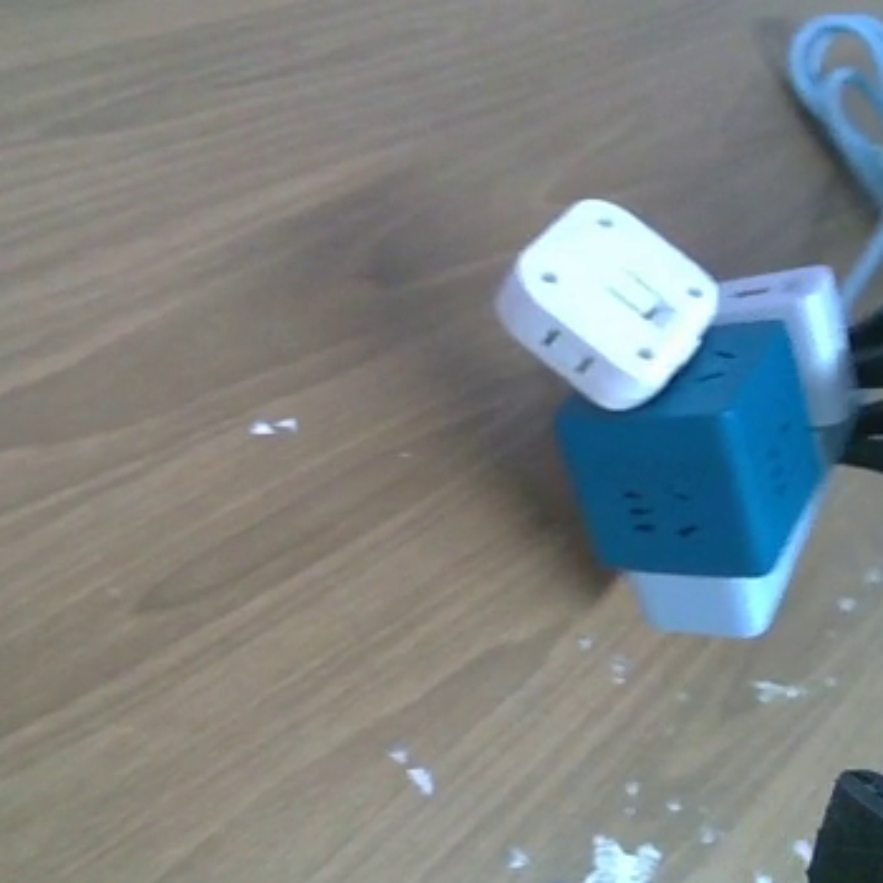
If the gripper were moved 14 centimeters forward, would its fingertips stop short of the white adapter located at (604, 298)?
Yes.

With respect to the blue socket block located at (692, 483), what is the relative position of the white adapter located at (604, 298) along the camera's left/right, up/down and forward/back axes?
2.7 centimeters to the left / 5.4 centimeters up / 0.2 centimeters back.

